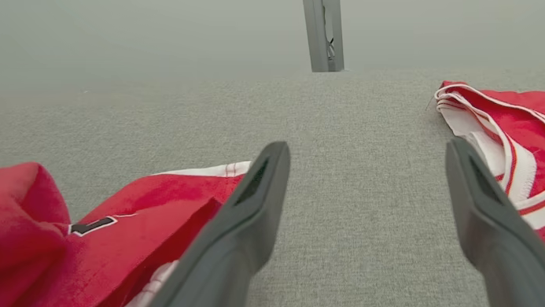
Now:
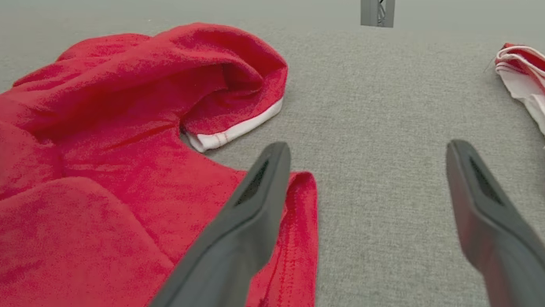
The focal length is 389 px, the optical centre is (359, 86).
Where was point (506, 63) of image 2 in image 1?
[446, 100]
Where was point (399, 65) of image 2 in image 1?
[344, 113]
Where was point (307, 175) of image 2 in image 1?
hidden
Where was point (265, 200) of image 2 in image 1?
on the gripper
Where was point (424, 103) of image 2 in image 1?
[369, 152]
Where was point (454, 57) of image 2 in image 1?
[398, 98]
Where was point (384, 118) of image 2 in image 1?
[328, 174]
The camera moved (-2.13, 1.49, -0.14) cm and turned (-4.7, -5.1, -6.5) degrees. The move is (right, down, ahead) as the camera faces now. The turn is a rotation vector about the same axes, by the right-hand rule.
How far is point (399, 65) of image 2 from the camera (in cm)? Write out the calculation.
Match in image 1: (344, 113)
Lens distortion: small
Without the rotation = (344, 113) rotated by (4.7, 5.1, 6.5) degrees = (377, 81)
Shift in x = 377 - 399 = -22 px
Pixels from centre = 377 - 359 = 18 px
Depth = (focal length · move right - pixels from centre · move ahead) / shift = (389 · (-2.13) - 18 · (-0.14)) / (-22) = (-828.57 - (-2.52)) / (-22) = -826.05 / (-22) = 37.5 cm
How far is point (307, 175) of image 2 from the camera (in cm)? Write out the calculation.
Match in image 1: hidden, so can't triangulate
Depth by eye ≈ 22.3 cm
